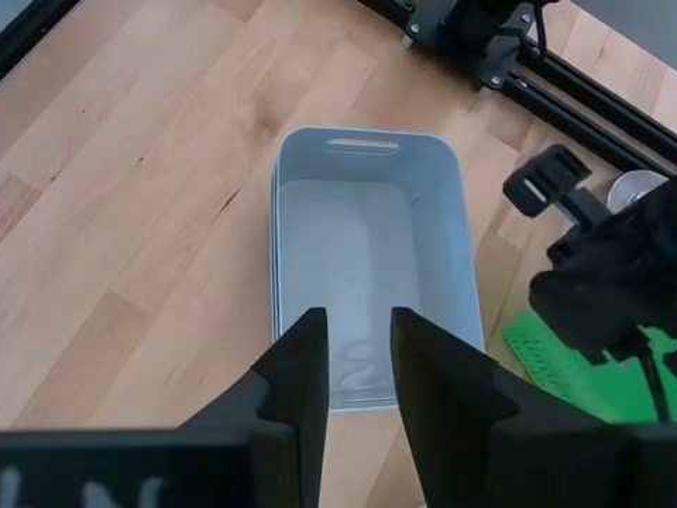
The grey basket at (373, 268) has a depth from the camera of 16.7 in.
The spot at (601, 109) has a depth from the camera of 22.0 in.
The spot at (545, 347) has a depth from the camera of 17.8 in.
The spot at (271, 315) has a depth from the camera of 16.0 in.
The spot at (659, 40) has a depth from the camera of 71.1 in.
